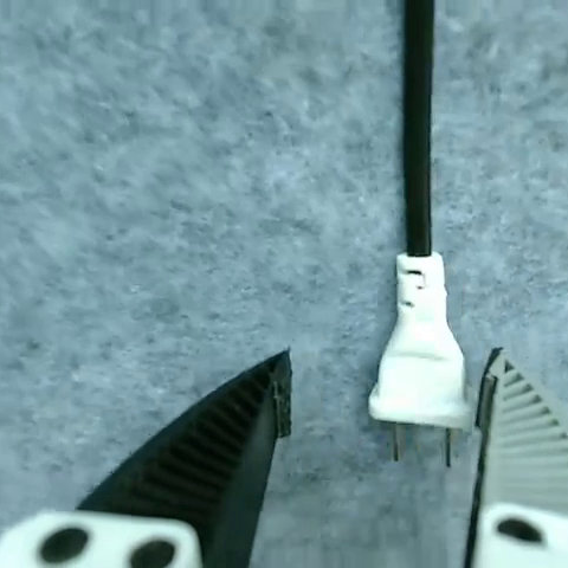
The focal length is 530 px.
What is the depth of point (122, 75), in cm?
9.8
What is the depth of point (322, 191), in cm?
11.0
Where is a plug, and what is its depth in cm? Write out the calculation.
Pixel: (419, 389)
Edges: (381, 360), (463, 357)
Span in pixels = √((463 - 381)² + (360 - 357)²) = 82 px
Real span ≈ 1.9 cm
Distance from the camera = focal length · real span / span in pixels = 530 · 1.9 / 82 = 12.3 cm
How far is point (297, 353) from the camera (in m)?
0.13
